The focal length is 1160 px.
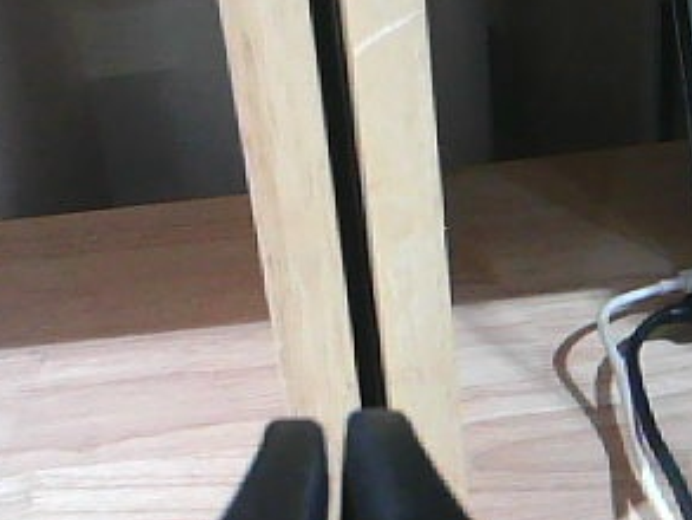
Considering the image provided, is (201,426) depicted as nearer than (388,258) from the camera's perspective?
No

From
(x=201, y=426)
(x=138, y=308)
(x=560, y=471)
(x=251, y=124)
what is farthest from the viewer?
(x=138, y=308)

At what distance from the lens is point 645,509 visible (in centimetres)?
35.4

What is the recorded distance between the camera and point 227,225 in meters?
0.561

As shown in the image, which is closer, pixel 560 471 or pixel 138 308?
pixel 560 471

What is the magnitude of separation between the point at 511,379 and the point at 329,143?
18.6 cm

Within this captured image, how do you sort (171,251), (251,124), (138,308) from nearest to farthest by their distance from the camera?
(251,124) → (138,308) → (171,251)

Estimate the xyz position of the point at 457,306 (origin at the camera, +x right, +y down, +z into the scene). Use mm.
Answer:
(44, 18, 468)

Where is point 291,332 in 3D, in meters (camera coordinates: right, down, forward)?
(-0.013, 0.017, 0.270)

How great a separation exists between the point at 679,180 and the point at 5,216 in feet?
1.223

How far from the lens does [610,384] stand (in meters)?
0.412

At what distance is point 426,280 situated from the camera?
0.271 meters

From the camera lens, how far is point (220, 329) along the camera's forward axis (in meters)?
0.471

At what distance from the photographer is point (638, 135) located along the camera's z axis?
0.659m

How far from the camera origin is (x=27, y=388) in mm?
447

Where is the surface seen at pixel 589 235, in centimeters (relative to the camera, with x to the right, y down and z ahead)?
(10.5, -1.1, 50.6)

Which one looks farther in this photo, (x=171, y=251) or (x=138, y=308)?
(x=171, y=251)

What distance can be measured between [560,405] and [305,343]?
159 millimetres

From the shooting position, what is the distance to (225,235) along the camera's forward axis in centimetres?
54.9

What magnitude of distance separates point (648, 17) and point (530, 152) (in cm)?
9.6

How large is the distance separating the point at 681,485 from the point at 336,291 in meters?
0.135

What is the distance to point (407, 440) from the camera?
0.110 m

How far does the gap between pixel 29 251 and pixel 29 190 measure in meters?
0.120
